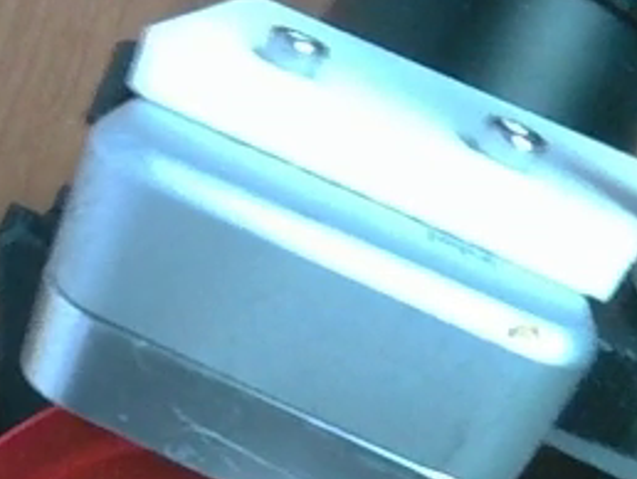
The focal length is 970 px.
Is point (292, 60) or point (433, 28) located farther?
point (433, 28)

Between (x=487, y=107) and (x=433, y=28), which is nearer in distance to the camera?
(x=487, y=107)

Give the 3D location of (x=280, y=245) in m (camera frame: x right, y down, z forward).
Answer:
(-0.003, 0.001, 0.071)

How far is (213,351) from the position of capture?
0.073 metres

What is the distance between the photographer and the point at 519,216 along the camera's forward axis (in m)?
0.076

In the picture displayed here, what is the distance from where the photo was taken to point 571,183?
0.084 m

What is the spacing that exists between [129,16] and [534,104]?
0.142 meters

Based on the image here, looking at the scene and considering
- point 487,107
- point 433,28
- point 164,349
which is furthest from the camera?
point 433,28

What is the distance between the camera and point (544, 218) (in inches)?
3.00

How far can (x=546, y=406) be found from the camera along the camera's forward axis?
73 mm

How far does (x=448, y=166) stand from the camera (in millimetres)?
77

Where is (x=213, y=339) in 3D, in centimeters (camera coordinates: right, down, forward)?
(-0.8, 0.8, 7.3)

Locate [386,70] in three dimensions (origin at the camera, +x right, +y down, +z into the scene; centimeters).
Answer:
(0.6, -1.6, 9.6)

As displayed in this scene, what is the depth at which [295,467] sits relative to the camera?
2.96 inches

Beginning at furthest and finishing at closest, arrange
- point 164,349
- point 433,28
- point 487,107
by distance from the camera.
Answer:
1. point 433,28
2. point 487,107
3. point 164,349

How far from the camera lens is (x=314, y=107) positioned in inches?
3.06

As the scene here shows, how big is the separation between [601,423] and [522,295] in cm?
1.5

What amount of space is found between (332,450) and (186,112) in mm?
29

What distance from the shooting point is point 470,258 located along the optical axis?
0.075m

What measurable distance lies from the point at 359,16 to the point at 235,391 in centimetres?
9.0

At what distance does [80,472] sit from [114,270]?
0.99 inches

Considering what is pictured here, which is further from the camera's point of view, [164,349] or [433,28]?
[433,28]
